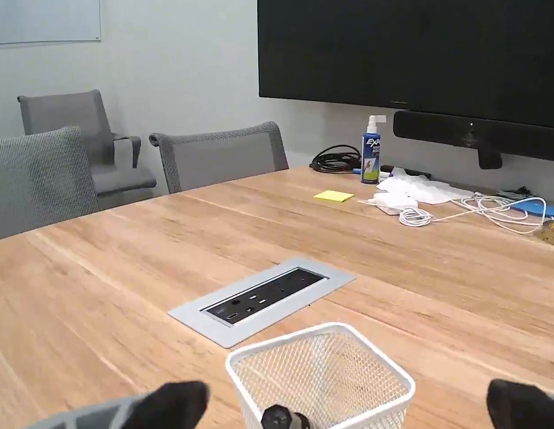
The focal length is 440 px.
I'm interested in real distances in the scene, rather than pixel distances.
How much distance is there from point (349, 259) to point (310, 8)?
3.113 feet

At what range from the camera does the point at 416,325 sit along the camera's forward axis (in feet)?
1.658

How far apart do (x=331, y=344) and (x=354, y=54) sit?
3.713ft

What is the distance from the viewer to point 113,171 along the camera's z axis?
2458 millimetres

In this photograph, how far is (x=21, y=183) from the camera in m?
1.001

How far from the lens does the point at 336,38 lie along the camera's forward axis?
51.40 inches

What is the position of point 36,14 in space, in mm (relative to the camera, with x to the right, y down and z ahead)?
(-1253, -1037, 2268)

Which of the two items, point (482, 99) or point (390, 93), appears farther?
point (390, 93)

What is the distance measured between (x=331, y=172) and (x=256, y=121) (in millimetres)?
530

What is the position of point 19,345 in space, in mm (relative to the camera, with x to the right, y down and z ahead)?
(-299, 144, 490)

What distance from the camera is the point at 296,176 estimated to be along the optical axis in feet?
4.301

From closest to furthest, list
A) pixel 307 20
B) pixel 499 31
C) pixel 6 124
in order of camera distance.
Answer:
pixel 499 31 → pixel 307 20 → pixel 6 124

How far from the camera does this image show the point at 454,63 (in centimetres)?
107.1

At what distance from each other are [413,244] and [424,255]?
54mm

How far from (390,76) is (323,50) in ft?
0.817

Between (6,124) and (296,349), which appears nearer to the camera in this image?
(296,349)

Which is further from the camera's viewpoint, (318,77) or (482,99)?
(318,77)

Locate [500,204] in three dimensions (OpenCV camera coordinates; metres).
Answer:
(0.553, -0.037, 1.020)

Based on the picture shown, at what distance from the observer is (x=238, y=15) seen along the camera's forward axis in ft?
5.666

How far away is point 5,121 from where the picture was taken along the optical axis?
2.291m

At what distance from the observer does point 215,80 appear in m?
1.910

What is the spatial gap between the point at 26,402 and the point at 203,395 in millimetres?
387

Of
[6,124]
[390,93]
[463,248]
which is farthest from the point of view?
[6,124]
